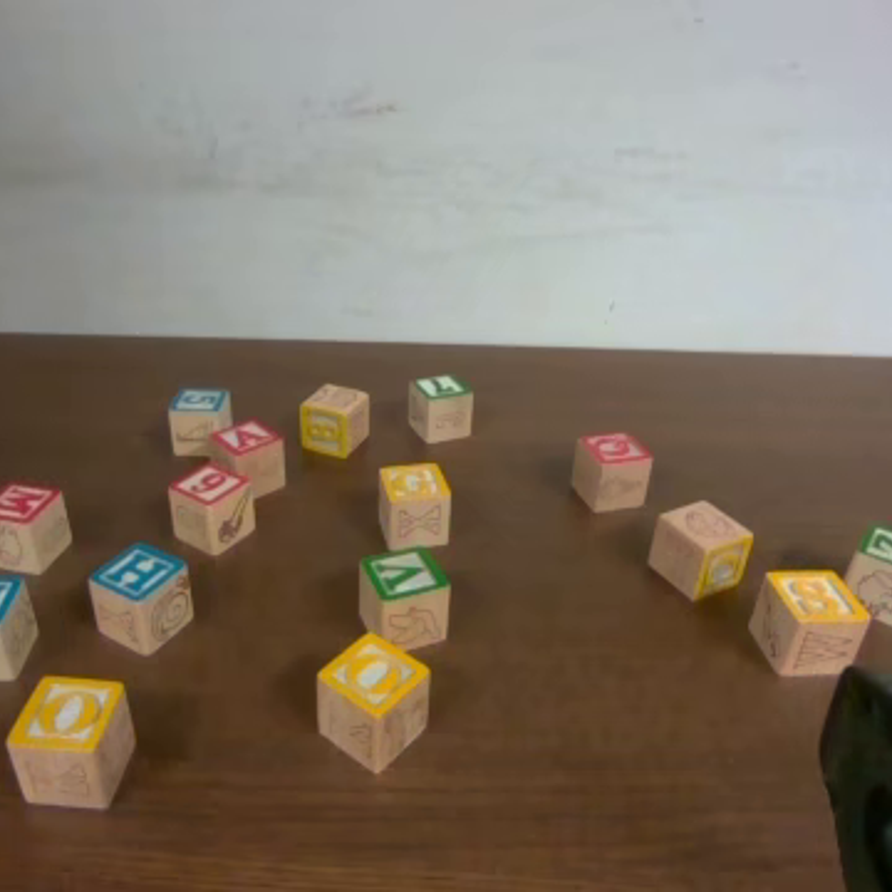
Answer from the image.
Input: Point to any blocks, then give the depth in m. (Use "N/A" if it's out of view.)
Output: column 375, row 702, 0.280 m
